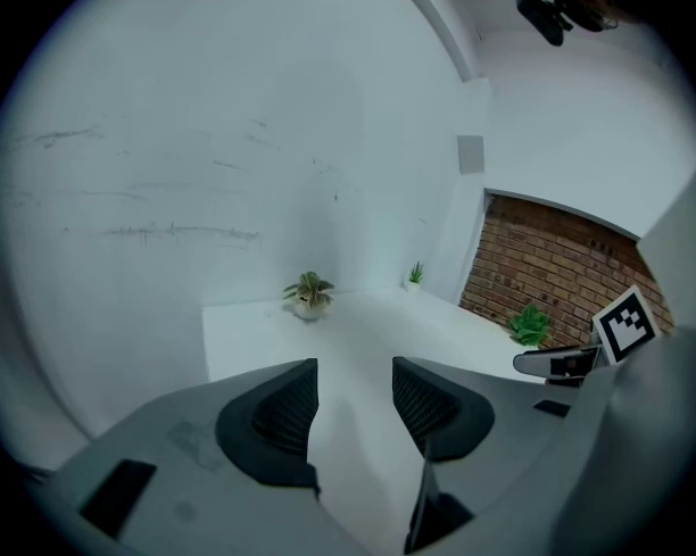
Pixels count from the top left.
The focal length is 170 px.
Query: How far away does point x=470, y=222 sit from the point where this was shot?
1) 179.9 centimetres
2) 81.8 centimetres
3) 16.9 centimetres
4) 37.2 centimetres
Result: 2
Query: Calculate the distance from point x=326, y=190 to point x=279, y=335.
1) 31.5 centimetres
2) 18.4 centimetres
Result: 1
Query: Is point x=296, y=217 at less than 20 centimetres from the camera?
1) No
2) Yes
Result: 1
